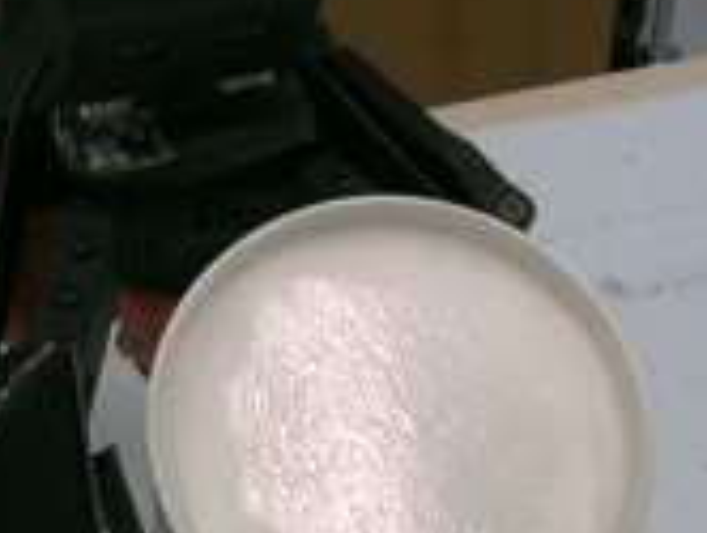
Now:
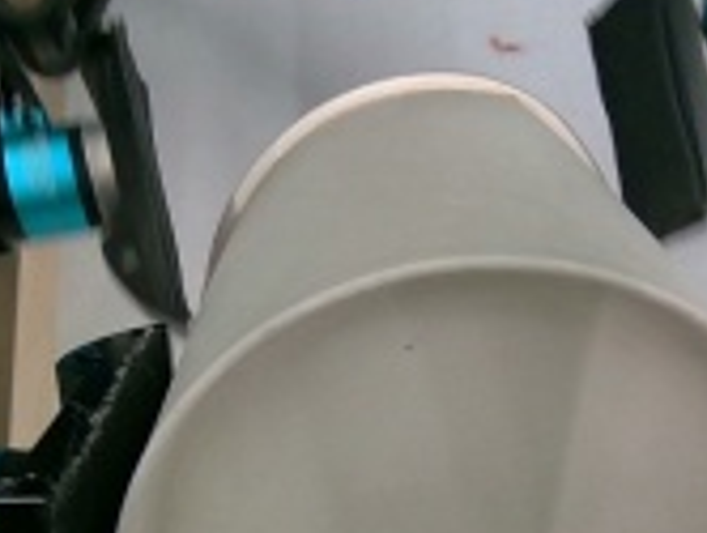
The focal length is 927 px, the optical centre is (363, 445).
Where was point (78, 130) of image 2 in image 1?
hidden
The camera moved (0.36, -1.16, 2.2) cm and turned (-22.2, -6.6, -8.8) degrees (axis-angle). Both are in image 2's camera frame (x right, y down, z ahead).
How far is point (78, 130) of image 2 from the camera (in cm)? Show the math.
In image 1: hidden, so can't triangulate
Estimated depth ≈ 12.4 cm
